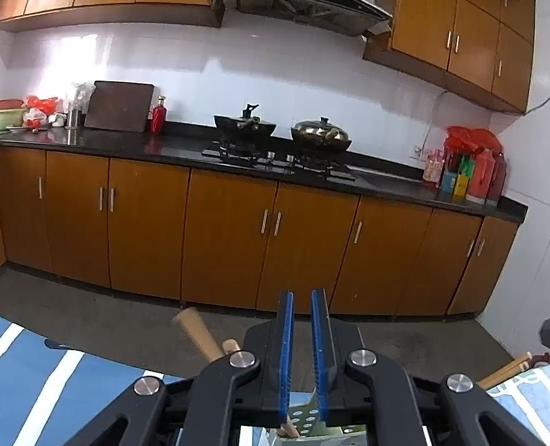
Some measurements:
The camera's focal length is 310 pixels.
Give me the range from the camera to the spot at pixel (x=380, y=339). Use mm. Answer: 1507 mm
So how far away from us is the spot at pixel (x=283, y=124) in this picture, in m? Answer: 1.764 m
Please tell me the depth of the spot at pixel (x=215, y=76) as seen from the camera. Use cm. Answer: 163.5 cm
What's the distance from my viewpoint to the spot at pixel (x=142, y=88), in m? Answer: 1.572 m
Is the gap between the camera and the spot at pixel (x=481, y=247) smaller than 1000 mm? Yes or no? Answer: No
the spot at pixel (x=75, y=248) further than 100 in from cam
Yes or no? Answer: No
